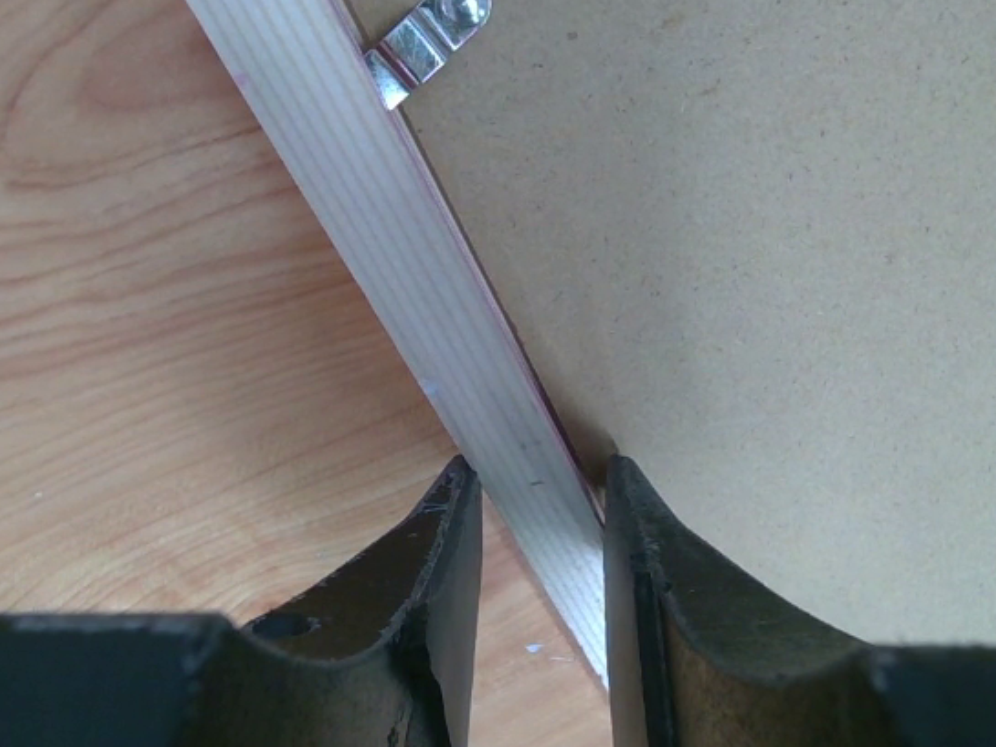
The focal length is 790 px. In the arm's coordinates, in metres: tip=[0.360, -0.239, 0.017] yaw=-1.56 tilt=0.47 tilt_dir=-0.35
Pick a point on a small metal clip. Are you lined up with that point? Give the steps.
Small metal clip: at (437, 26)
Where the gripper would land: (544, 472)
Gap right in the picture ≈ -0.017 m
Gap up in the picture ≈ 0.077 m
Picture right, in the arm's axes = (cos(yaw), sin(yaw)) = (cos(-1.56), sin(-1.56)) = (0.011, -1.000)
Picture up, in the arm's axes = (-sin(yaw), cos(yaw)) = (1.000, 0.011)
Move = gap right × picture right + gap up × picture up = -0.017 × (0.011, -1.000) + 0.077 × (1.000, 0.011) = (0.077, 0.018) m
Goal = tip + move = (0.360, -0.239) + (0.077, 0.018) = (0.437, -0.221) m
Distance to move = √(0.077² + 0.018²) = 0.079 m
Lined up (within 0.02 m)? 0.079 ≥ 0.02, so no
